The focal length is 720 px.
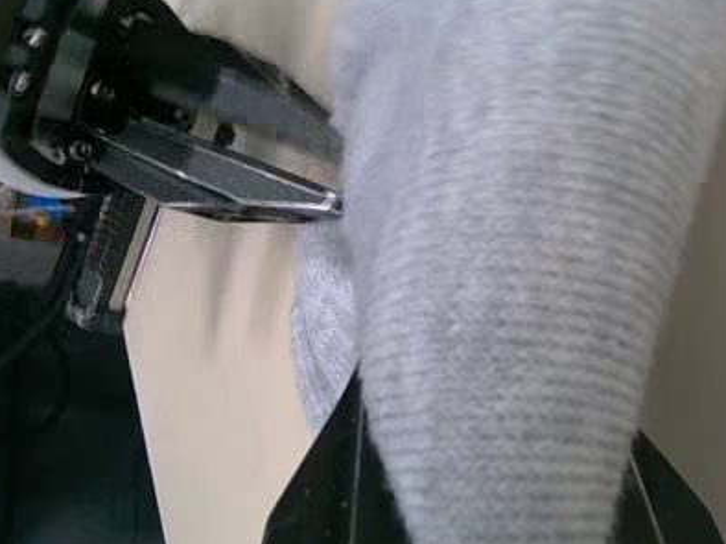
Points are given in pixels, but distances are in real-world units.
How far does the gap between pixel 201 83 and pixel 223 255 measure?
105mm

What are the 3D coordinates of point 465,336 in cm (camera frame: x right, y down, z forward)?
(0.8, 0.5, 5.6)

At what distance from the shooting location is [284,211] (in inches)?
5.80

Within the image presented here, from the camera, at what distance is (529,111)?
5.6cm

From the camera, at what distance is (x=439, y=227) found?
5.9 cm

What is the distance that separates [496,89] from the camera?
2.29 inches

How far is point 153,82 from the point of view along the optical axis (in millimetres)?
164

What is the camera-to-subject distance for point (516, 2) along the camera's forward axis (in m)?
0.06

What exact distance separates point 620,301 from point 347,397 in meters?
0.03

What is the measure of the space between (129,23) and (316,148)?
0.06 metres

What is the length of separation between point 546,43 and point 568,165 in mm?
11

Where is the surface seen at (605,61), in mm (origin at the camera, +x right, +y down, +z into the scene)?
(19, -17, 56)

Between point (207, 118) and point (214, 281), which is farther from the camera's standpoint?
point (214, 281)

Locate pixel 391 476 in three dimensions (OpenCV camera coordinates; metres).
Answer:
(0.002, 0.017, 0.061)

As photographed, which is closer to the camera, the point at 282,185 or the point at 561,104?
the point at 561,104

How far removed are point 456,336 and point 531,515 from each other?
15mm

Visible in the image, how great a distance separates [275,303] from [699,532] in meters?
0.17

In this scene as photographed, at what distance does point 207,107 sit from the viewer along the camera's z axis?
16.0 centimetres

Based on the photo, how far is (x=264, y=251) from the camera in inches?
9.03

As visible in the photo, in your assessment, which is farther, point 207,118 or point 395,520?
point 207,118

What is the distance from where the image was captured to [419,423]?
0.06 m

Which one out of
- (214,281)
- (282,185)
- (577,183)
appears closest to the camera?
(577,183)

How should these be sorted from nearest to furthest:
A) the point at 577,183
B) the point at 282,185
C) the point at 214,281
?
the point at 577,183, the point at 282,185, the point at 214,281
